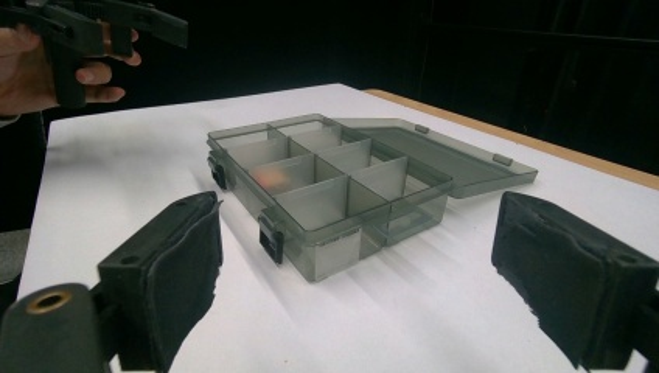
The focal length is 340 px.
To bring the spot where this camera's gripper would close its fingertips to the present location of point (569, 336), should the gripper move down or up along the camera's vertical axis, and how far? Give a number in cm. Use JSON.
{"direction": "down", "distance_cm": 2.6}

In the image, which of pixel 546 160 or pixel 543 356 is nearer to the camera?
pixel 543 356

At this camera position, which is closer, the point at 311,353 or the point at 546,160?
the point at 311,353

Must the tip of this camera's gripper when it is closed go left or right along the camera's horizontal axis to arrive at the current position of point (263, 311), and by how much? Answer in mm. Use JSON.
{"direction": "left", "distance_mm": 46}

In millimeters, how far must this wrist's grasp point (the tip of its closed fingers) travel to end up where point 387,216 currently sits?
113

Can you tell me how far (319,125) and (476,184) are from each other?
182mm

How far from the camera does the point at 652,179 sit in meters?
0.381

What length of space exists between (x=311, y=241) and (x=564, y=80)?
1.257 m

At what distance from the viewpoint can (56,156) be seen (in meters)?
0.367

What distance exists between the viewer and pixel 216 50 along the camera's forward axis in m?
0.803

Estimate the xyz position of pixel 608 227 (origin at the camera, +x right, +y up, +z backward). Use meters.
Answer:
(0.233, -0.035, -0.279)

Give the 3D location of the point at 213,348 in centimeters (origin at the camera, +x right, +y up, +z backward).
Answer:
(-5.9, -8.4, -17.3)

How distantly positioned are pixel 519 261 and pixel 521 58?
1266 millimetres

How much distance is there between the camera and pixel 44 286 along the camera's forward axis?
0.209 metres

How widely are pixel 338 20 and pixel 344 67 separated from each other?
0.433 feet

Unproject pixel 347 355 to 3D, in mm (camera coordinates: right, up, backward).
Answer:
(9, -86, -172)

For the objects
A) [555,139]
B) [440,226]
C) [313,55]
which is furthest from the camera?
[555,139]

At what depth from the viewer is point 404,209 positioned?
23.0 cm

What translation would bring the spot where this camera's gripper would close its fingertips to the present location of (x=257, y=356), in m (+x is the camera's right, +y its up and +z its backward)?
(-0.045, -0.080, -0.057)

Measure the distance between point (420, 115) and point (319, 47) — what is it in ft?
1.749

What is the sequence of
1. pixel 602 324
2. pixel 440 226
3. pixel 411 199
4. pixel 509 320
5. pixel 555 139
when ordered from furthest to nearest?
pixel 555 139 > pixel 440 226 > pixel 411 199 > pixel 509 320 > pixel 602 324

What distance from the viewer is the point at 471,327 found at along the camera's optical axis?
189 millimetres

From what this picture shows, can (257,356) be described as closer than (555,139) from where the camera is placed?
Yes

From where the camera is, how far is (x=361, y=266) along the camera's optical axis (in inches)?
9.05

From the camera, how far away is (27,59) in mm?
295

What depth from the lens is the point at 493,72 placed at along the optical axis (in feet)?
3.855

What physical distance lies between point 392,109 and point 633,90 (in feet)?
3.275
